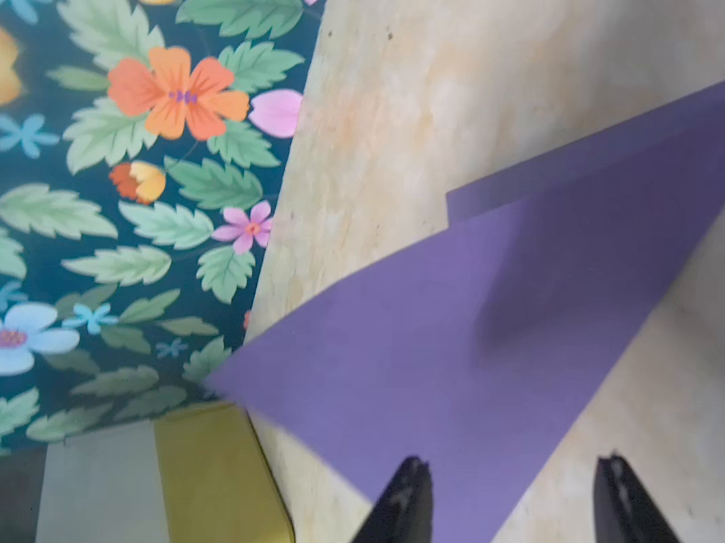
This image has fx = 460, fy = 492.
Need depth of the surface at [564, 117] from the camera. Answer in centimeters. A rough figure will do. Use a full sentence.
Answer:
The surface at [564, 117] appears at a camera distance of 14 cm.
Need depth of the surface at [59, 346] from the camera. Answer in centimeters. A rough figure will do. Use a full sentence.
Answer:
The surface at [59, 346] appears at a camera distance of 51 cm.
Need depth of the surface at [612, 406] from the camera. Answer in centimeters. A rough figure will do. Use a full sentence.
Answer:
The surface at [612, 406] appears at a camera distance of 13 cm.
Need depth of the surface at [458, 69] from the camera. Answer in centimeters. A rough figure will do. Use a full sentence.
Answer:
The surface at [458, 69] appears at a camera distance of 19 cm.
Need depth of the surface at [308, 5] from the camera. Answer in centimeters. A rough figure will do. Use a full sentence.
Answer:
The surface at [308, 5] appears at a camera distance of 33 cm.
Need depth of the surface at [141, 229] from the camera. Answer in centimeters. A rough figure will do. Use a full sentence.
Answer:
The surface at [141, 229] appears at a camera distance of 44 cm.
